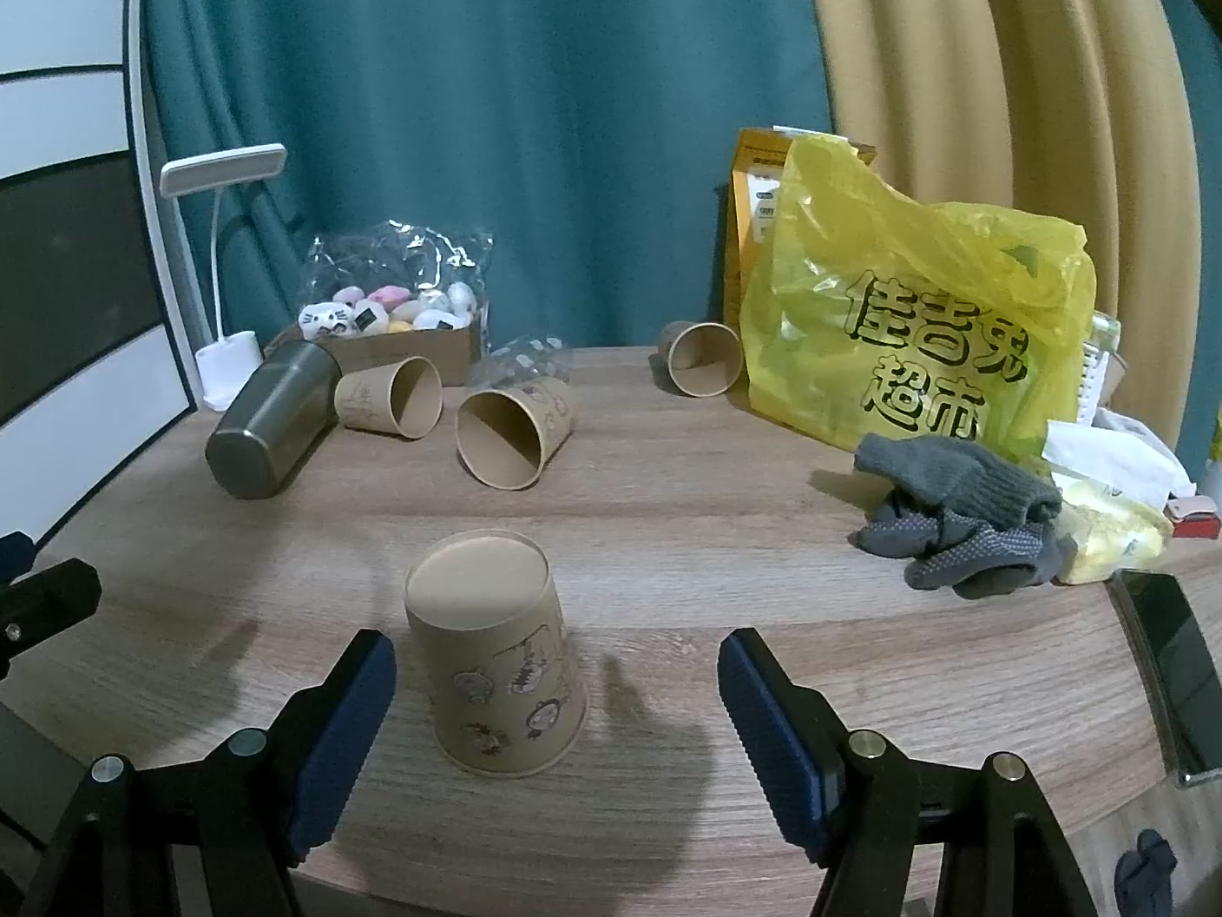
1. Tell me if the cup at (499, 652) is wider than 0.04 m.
Yes
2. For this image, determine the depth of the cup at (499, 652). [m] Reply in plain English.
The camera depth at the cup at (499, 652) is 0.168 m.
